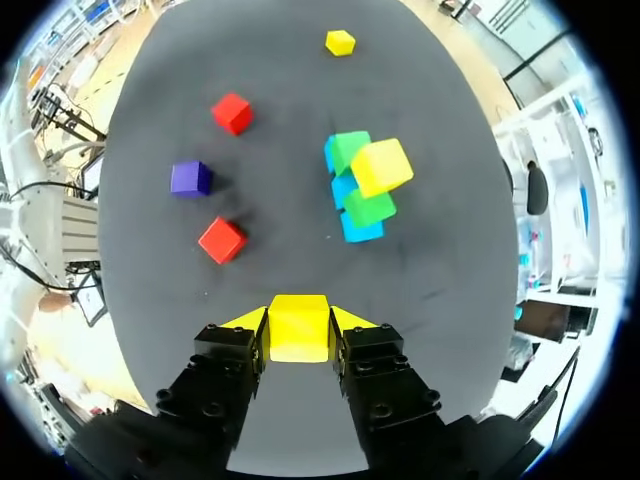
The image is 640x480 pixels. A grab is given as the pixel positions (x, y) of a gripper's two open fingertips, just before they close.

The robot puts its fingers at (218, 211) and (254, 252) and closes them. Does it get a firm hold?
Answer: Yes

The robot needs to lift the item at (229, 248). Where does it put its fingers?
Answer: [[209, 223], [246, 259]]

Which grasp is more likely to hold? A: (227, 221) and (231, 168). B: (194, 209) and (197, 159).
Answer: B

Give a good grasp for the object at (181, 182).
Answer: [[192, 208], [196, 160]]

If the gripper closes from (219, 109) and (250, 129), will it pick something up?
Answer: Yes

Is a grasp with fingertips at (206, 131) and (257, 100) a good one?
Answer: Yes

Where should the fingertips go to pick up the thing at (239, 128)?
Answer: [[212, 144], [257, 97]]

